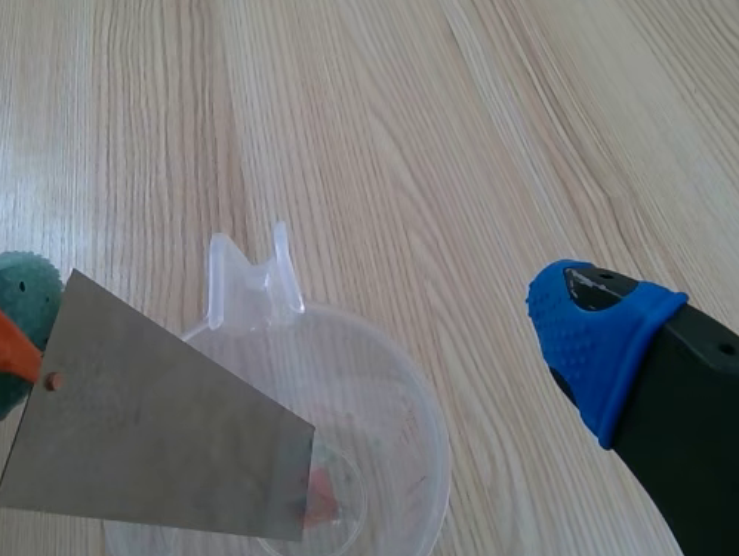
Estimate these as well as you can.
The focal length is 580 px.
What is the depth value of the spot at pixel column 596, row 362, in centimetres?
Approx. 9.8 centimetres.

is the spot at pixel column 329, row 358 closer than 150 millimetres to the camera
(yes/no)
No.

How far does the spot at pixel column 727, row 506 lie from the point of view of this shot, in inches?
Approx. 3.0 inches.

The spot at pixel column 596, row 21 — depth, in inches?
Approx. 14.3 inches.

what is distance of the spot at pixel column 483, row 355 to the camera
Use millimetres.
Approx. 262 millimetres.

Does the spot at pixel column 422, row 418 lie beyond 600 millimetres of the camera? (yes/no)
No.

